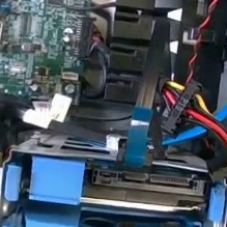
The disk near (138,201) sits twenty-two centimetres from the camera.
Subtracting the depth of the surface at (175,66) from that of the surface at (100,63) gives eight centimetres.
From the look of it, the surface at (196,193) is twenty-two centimetres from the camera.
The camera depth at the surface at (176,87) is eighteen centimetres.
